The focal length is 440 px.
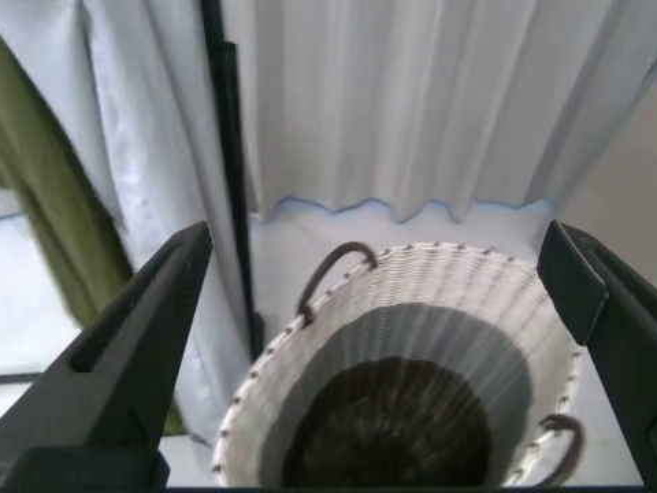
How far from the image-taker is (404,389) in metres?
0.913

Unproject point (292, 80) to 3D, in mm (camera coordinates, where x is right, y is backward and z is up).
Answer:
(-92, -1117, 419)

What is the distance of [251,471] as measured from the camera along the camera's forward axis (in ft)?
1.741

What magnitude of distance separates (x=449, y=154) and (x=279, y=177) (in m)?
0.506

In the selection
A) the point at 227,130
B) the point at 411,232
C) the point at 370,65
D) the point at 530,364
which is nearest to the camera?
the point at 227,130

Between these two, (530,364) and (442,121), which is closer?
(530,364)

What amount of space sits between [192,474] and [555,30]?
4.213 feet

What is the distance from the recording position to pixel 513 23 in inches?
39.44

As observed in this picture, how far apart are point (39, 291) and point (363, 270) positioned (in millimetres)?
944

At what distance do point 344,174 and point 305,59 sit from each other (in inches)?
14.21

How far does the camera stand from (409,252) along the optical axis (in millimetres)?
661

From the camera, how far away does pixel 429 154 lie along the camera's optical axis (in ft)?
4.224

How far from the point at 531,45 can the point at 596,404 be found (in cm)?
87.6

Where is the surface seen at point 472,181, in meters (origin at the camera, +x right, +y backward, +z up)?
(0.440, -1.342, 0.199)

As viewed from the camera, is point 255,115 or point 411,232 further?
point 411,232

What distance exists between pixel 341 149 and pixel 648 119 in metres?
0.757

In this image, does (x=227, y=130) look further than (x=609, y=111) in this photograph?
No

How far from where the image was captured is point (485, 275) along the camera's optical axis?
703 mm

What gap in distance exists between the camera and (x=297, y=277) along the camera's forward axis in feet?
3.996

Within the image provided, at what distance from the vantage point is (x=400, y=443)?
90.3cm

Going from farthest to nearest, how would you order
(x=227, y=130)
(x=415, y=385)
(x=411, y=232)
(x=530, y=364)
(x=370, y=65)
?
1. (x=411, y=232)
2. (x=370, y=65)
3. (x=415, y=385)
4. (x=530, y=364)
5. (x=227, y=130)

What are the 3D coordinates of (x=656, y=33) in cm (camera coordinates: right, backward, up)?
(83.3, -108.5, 54.1)

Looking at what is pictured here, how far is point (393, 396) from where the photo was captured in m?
0.921
